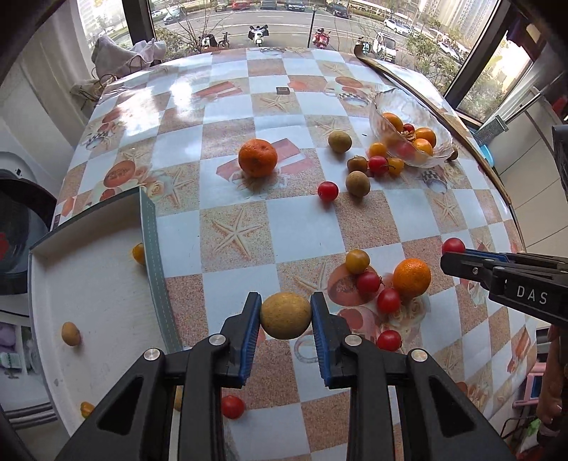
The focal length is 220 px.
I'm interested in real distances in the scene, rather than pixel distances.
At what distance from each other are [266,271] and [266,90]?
0.265 meters

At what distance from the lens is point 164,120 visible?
239mm

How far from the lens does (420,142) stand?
22.1 cm

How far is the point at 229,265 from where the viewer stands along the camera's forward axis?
18.5cm

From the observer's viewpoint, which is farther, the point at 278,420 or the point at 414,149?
the point at 414,149

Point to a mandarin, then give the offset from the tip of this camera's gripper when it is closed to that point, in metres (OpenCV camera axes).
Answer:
[257,157], offset (-0.026, -0.112, 0.058)

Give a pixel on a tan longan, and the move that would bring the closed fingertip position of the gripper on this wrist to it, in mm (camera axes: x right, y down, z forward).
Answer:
(285, 316), offset (0, 1, -28)

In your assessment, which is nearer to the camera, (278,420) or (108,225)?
(278,420)

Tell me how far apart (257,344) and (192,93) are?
35.4 cm

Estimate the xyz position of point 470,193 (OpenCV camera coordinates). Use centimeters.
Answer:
(28.9, -7.7, 24.7)

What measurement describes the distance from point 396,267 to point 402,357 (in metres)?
0.131

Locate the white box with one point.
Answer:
(88, 319)

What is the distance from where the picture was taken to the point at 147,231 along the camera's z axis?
160 mm

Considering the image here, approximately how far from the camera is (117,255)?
0.567 ft

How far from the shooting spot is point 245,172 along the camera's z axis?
0.203m

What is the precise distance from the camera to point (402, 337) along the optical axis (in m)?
0.174

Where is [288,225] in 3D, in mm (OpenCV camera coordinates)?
(2, -15, 201)

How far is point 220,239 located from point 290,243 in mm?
63

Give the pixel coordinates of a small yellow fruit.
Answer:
(86,408)

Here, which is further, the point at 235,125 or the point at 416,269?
the point at 235,125

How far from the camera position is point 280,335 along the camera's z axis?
0.337 ft
